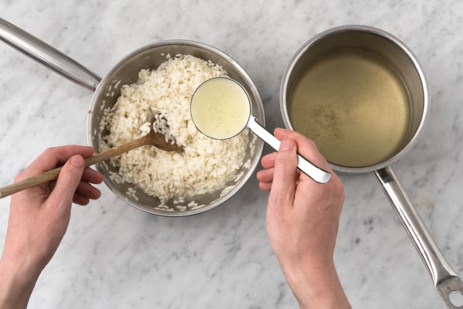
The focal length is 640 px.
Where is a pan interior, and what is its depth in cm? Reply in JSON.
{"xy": [131, 76], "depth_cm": 80.7}
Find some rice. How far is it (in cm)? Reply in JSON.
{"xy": [176, 128], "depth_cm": 78.7}
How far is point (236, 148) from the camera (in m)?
0.79
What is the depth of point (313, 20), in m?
0.85
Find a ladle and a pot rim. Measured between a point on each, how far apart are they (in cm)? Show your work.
Ladle: at (236, 117), depth ~ 76.0 cm
Pot rim: at (258, 141), depth ~ 78.0 cm
Offset in the image plane ~ 3.9 cm
Depth offset = 78.0 - 76.0 = 2.0 cm
Straight-line distance = sqrt(offset in the image plane**2 + depth offset**2) = sqrt(3.9**2 + 2.0**2) = 4.4 cm
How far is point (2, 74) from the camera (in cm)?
86.3
